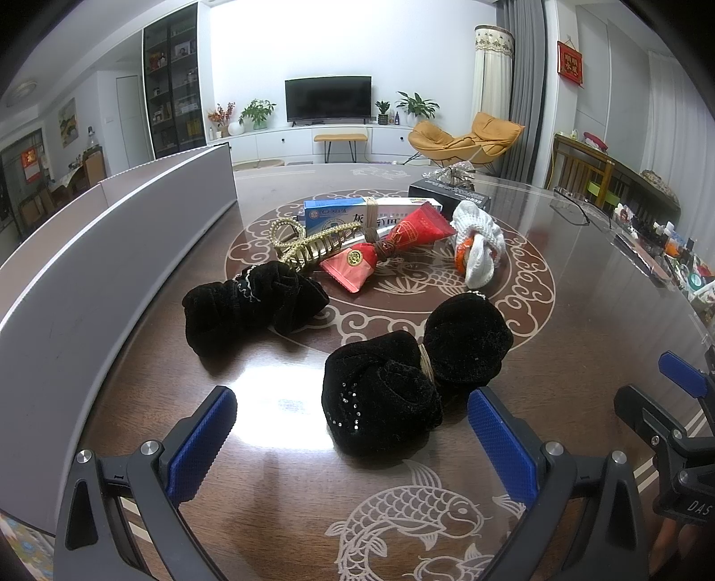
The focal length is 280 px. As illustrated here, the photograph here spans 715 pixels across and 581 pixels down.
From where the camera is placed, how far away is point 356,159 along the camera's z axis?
259.8 cm

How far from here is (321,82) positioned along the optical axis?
2174 millimetres

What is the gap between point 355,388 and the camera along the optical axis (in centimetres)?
14.5

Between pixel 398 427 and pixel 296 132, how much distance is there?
3.053m

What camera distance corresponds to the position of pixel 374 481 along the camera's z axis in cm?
14.2

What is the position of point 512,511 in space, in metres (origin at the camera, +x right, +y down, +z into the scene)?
(0.101, 0.126, 0.116)

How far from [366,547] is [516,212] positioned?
560 millimetres

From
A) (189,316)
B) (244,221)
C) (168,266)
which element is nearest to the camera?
(189,316)

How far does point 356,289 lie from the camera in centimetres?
25.1

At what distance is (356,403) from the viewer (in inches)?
5.53

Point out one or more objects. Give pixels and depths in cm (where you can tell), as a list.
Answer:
- black velvet scrunchie (416, 371)
- black box (447, 195): 34.8 cm
- tabletop (581, 322): 23.2 cm
- white knitted glove (476, 250): 24.3 cm
- grey panel (112, 250)
- red tube (389, 246): 27.2 cm

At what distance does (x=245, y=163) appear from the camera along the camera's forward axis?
8.515ft

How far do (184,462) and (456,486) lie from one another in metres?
0.149

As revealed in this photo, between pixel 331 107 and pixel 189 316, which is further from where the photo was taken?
pixel 331 107

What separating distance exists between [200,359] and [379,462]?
0.163 m

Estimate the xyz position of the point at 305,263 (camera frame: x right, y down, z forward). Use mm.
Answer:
(-44, -46, 269)

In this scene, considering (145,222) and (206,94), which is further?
(206,94)

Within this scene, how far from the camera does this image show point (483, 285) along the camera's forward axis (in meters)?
0.255
